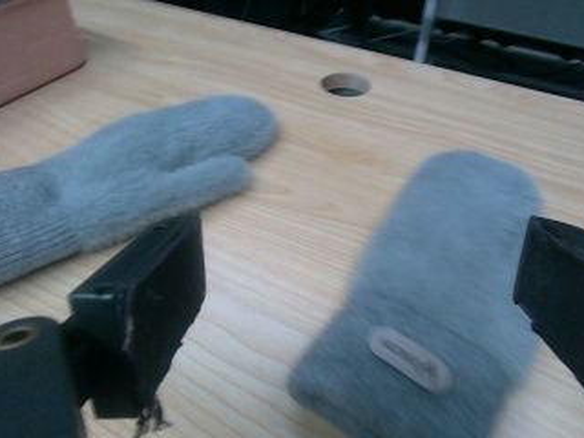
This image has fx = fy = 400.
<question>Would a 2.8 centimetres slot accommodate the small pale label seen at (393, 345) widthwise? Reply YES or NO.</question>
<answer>YES</answer>
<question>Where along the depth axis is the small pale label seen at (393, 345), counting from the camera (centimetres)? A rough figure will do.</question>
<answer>That's 17 centimetres.</answer>
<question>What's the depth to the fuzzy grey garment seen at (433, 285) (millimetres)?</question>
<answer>It's roughly 196 millimetres from the lens.</answer>
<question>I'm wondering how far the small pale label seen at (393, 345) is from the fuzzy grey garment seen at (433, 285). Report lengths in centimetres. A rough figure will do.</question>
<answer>It's about 4 centimetres.</answer>
